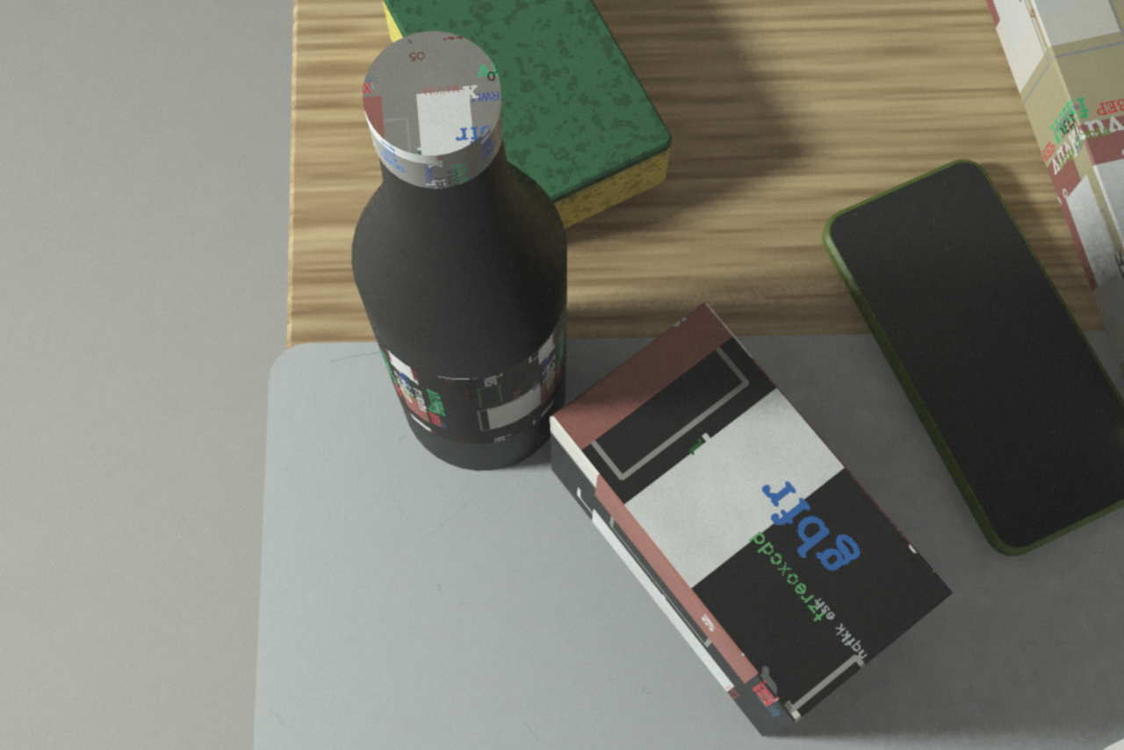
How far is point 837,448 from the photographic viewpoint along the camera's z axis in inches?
21.02

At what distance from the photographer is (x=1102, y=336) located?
546 millimetres

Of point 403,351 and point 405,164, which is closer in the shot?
point 405,164

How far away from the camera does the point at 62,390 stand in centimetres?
144.7

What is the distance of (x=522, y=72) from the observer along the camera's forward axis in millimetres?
539

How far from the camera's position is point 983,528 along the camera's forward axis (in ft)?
1.71

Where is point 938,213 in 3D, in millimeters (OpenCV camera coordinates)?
(141, -60, 552)

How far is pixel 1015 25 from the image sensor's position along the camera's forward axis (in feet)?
1.85

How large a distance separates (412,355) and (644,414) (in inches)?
3.42

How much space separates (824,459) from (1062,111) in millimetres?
181

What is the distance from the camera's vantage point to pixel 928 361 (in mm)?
535

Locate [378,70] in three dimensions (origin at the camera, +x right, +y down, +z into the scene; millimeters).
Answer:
(-40, -66, 320)

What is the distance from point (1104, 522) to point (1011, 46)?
188 millimetres

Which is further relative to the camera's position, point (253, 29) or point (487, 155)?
point (253, 29)

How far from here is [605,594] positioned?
51.8 cm

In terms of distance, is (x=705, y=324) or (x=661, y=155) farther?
(x=661, y=155)

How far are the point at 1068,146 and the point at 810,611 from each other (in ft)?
0.71
